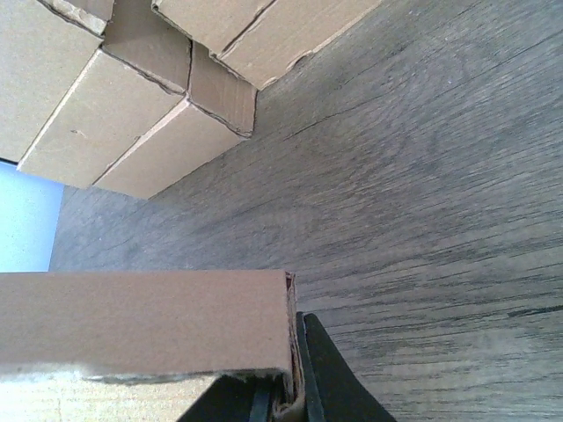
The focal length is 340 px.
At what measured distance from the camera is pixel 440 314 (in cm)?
15.5

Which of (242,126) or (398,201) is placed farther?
(242,126)

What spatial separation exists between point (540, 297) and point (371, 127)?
0.399 ft

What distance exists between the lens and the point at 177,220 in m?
0.341

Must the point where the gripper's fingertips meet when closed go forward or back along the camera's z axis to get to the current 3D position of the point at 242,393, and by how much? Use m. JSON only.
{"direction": "back", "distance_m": 0.038}

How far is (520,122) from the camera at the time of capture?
0.151 m

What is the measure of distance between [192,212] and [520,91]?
263 mm

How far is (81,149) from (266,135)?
161mm

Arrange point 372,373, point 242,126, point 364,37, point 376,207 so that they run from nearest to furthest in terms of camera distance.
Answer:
point 372,373 < point 376,207 < point 364,37 < point 242,126

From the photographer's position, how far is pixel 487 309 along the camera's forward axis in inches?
5.63

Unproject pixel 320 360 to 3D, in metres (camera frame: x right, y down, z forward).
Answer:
(0.008, 0.029, 0.067)

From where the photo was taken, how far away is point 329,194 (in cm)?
21.6

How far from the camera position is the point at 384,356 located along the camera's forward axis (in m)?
0.168

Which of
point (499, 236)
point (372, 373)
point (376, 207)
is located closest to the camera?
point (499, 236)

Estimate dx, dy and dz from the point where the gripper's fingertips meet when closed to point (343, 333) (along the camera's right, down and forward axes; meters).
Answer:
(0.033, 0.032, 0.091)

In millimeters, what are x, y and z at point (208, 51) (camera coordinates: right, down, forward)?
(-57, -127, 272)

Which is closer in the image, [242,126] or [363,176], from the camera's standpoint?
[363,176]

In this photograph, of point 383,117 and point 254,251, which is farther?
point 254,251

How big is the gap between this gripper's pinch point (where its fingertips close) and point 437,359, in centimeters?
9.4

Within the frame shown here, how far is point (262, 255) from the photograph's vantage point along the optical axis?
0.244 m

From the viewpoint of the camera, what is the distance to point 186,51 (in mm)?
256

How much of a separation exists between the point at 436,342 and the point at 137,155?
27.5 centimetres

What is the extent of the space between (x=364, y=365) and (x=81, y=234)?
1.681 ft

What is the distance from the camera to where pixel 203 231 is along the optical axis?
303mm

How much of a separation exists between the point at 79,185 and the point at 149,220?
78 millimetres

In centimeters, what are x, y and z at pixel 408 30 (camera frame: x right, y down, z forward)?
(7.8, -10.9, 20.5)

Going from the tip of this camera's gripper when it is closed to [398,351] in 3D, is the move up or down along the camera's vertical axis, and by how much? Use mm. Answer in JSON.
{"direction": "down", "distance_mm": 33}
